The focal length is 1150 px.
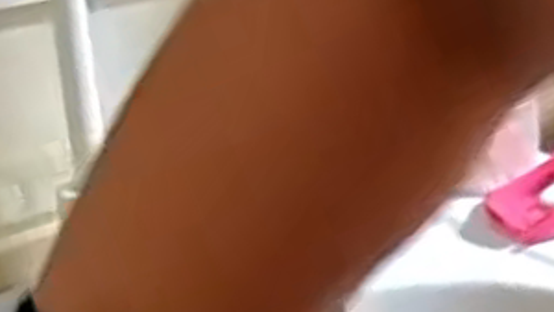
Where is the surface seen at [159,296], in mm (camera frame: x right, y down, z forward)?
(-30, 36, 297)

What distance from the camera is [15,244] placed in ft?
2.564

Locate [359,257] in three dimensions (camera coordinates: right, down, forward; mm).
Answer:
(22, 27, 302)

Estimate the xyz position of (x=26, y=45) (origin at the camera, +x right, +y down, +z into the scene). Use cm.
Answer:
(-16.1, -7.2, 76.0)

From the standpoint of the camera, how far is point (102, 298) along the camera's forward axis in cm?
30.5

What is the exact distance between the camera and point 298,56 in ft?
0.929

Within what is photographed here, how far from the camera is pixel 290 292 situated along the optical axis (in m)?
0.299

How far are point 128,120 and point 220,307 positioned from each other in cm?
6.0

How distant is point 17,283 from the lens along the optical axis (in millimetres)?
786

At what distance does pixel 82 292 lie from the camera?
1.016 ft

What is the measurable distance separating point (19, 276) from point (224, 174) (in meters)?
0.526

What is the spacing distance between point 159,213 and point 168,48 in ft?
0.149

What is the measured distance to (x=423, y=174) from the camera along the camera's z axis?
29.7cm

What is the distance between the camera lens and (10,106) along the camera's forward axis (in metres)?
0.767

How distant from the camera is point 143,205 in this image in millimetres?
303

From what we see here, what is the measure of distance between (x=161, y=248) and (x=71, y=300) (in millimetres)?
33

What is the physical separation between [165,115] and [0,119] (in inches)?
19.16
